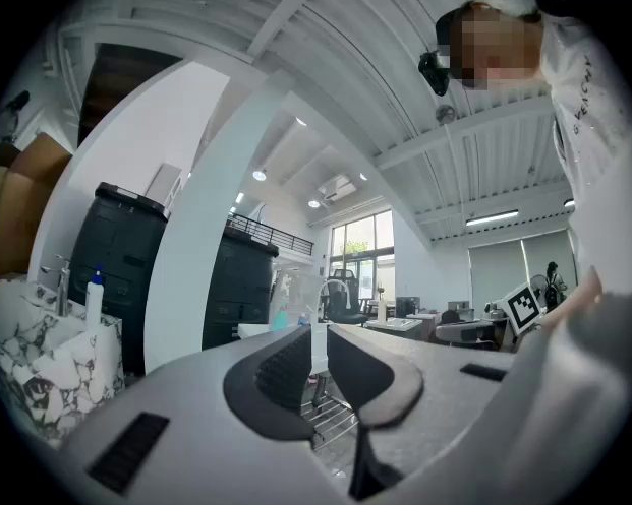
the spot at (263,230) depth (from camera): 620.7 cm
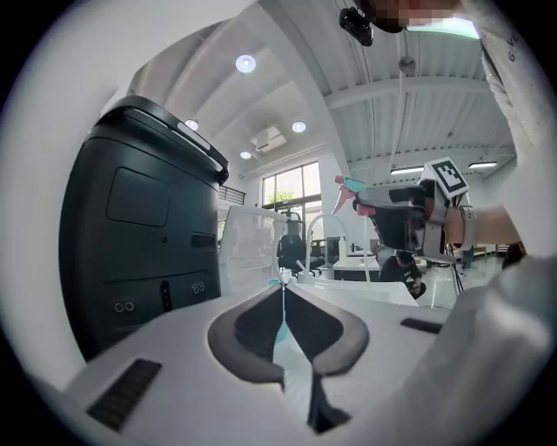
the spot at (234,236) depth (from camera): 68.1 cm
